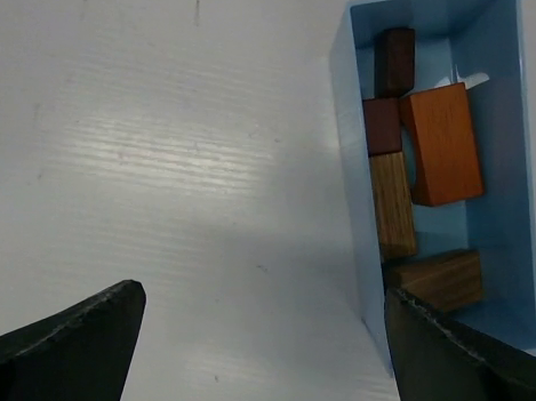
Along the approach direction, how far must the gripper still advance to reach the box at (342, 138)? In cm, please. Roughly is fine. Answer: 13
Along the approach direction, how far must the gripper still advance to reach the blocks at (445, 144)? In cm, please. Roughly is fine. Answer: 11
does the gripper need to shift left to line up with the box at (342, 138) Answer: no
Tell me which way, left or right, the TCP should go for the blocks at (445, 144). Answer: right
